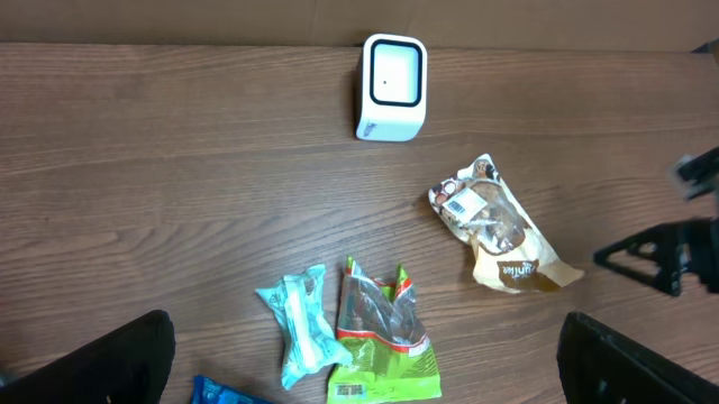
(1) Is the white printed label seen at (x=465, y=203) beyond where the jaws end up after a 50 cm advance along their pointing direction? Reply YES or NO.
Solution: NO.
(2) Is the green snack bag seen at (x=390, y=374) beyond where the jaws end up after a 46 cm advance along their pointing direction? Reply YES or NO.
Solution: NO.
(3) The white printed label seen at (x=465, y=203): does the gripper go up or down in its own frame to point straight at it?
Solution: down
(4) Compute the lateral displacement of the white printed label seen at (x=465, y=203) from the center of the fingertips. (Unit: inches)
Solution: 5.6 right
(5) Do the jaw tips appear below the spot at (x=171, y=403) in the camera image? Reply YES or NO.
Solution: NO.
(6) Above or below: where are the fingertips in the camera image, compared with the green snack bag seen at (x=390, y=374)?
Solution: Above.
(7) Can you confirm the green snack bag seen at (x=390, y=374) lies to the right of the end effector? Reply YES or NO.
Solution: YES.
